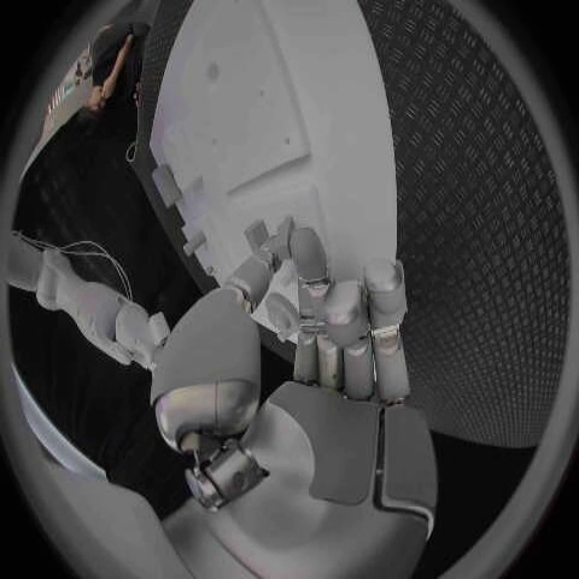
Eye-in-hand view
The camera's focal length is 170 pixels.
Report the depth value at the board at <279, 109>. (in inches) In this image, the depth of the board at <279, 109> is roughly 3.0 inches.
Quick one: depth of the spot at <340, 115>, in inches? From the viewpoint of this photo, the spot at <340, 115> is 2.7 inches away.
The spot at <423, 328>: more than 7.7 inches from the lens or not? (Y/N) N
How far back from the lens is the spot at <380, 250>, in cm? In this image, the depth of the spot at <380, 250> is roughly 10.2 centimeters.
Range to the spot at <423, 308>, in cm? The camera is separated from the spot at <423, 308> by 10.7 centimeters.
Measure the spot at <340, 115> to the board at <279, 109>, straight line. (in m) A string stretched from the spot at <340, 115> to the board at <279, 109> would measure 0.037 meters.
